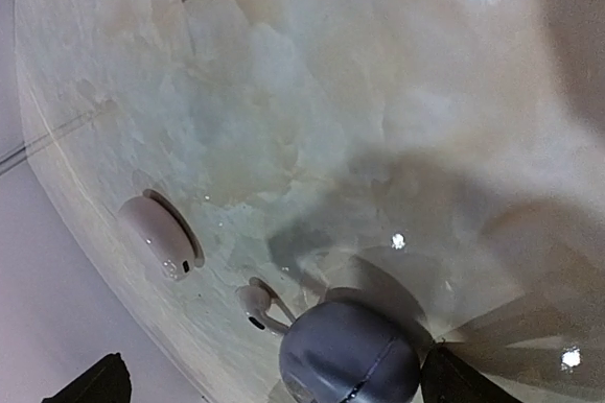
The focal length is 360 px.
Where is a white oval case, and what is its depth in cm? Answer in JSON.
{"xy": [158, 236], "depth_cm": 16.0}
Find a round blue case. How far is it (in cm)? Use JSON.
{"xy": [349, 365], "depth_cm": 9.2}
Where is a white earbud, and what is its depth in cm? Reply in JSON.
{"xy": [255, 305], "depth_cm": 14.5}
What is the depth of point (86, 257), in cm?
68.9
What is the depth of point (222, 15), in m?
0.08
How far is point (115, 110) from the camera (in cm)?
15.0
